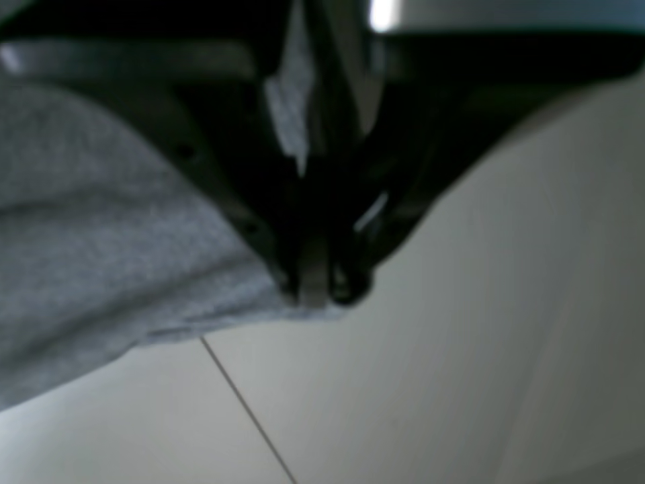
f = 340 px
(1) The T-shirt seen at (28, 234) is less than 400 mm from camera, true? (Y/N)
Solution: Y.
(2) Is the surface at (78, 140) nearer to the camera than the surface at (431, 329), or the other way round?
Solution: The surface at (78, 140).
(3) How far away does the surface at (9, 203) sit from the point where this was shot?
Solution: Around 172 mm.
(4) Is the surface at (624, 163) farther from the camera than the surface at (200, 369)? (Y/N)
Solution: N.
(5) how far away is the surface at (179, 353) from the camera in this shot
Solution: Around 219 mm.
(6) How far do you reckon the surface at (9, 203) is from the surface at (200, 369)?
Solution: Around 133 mm.
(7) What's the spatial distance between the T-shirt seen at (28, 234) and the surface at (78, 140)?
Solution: Around 55 mm.
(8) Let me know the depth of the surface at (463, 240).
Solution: Around 191 mm.
